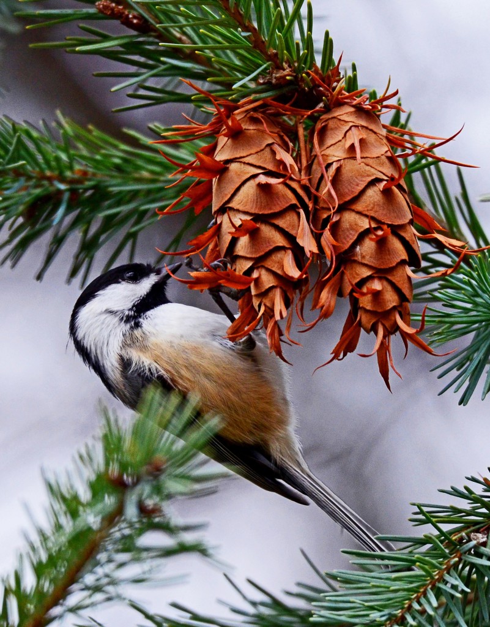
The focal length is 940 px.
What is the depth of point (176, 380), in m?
0.412
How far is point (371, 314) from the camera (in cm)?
27.6
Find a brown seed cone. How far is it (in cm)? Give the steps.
Pixel: (363, 230)
Endpoints: (345, 105), (388, 386)
Size in the image = sqrt((388 - 345)^2 + (386 - 105)^2) = 284 px
Physical size ≈ 8.4 cm
Depth = focal length * physical size / size in the image = 940 * 8.4 / 284 = 27.8 cm
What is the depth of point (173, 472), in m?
0.237
